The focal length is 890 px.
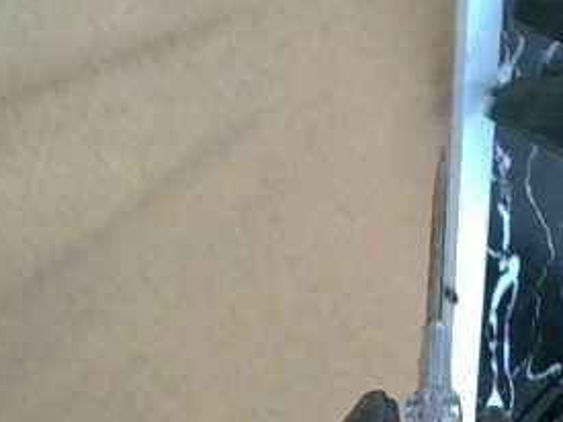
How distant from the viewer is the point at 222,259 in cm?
23.5

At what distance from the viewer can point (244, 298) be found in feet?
0.81

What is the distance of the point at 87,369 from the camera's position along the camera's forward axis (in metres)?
0.22

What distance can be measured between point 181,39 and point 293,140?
46mm

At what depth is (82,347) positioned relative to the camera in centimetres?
21.5

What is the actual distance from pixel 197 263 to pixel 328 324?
0.06m

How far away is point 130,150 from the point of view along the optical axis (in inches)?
8.07

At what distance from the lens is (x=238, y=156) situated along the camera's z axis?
0.23m

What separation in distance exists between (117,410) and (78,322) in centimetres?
3.1

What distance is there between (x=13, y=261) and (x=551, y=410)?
361 millimetres

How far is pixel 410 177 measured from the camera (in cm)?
27.8

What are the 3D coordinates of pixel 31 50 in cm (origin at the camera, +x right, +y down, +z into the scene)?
(-4.6, -3.0, 18.3)

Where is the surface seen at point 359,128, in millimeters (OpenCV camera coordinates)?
(23, -23, 253)

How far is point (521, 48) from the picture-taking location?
0.33m

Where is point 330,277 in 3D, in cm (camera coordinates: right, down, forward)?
(1.6, 2.0, 26.8)

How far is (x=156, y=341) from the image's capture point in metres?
0.23
